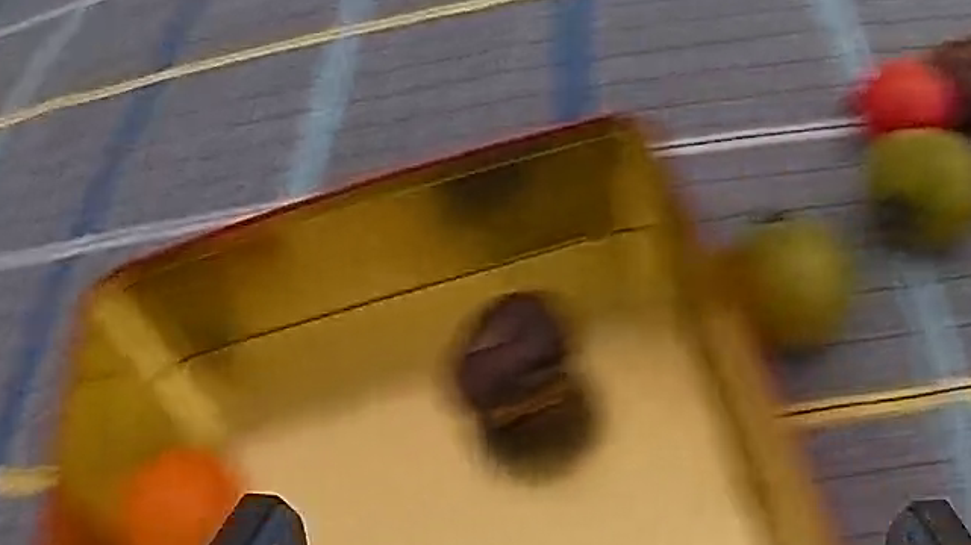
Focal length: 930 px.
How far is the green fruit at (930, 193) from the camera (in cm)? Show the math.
Actual size ≈ 3.4 cm
Edges: (930, 129), (930, 250)
Apparent size = 250 − 129 = 121 px
Depth = focal length × actual size ÷ apparent size = 930 × 3.4 ÷ 121 = 26.1 cm
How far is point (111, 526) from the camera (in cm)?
22.5
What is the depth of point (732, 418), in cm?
23.8
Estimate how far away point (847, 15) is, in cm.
34.4
